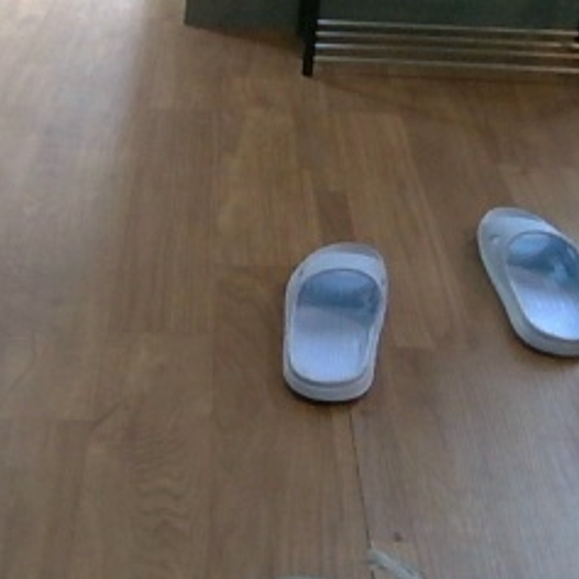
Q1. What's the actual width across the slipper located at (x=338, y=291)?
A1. My estimate is 9.1 centimetres.

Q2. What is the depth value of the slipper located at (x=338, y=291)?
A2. It's roughly 96.8 centimetres from the lens.

